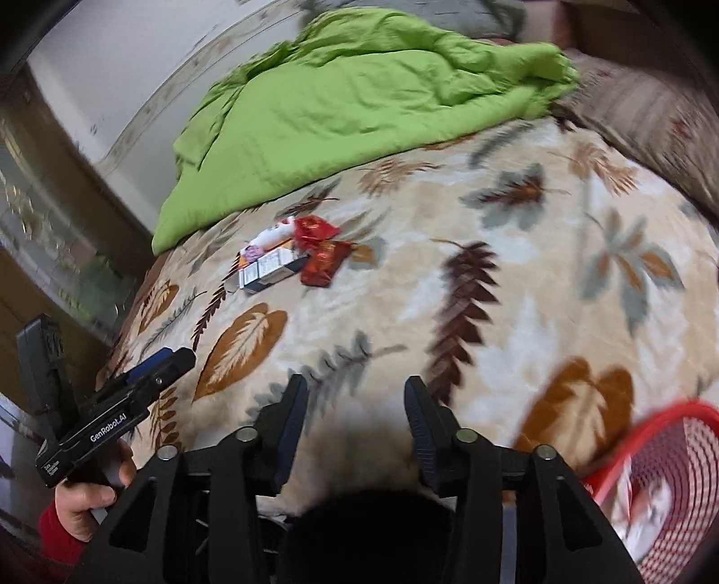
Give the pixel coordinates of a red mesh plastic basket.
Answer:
[674,454]

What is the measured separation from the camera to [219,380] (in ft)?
0.981

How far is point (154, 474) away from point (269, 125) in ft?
2.358

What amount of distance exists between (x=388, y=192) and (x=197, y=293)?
1.242ft

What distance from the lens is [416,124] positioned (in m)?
0.452

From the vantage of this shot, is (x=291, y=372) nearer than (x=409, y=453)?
No

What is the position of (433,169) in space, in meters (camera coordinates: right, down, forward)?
(0.125, -0.225, 0.385)

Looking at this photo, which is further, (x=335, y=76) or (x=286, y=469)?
(x=335, y=76)

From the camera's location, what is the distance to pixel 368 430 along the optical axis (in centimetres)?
20.2

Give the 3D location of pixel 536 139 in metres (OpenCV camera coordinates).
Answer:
(0.322, -0.302, 0.338)

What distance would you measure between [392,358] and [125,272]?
1.262m

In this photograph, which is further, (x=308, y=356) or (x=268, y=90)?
(x=268, y=90)

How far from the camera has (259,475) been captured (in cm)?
6.4

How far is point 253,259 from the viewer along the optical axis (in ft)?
1.215

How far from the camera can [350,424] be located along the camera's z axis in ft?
0.691

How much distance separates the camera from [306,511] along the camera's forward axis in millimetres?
185

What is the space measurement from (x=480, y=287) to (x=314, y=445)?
0.659 ft

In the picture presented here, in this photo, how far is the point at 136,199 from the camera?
936 millimetres
